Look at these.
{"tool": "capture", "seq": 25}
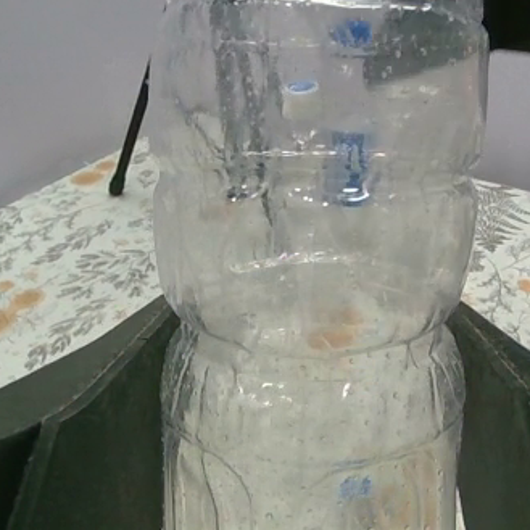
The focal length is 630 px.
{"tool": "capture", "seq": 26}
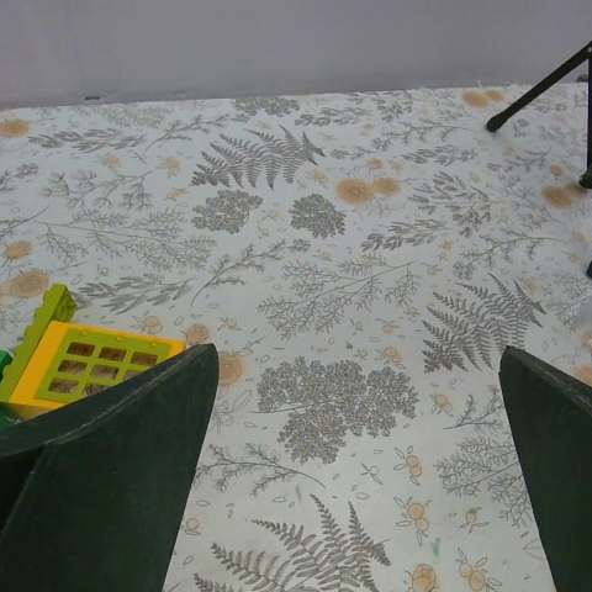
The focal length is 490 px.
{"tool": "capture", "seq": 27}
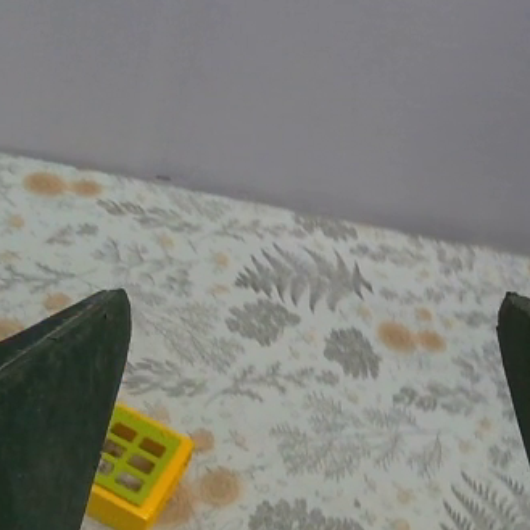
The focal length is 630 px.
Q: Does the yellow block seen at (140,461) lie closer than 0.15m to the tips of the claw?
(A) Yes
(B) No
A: B
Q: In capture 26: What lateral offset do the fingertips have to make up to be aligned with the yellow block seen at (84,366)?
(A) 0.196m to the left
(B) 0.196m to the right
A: A
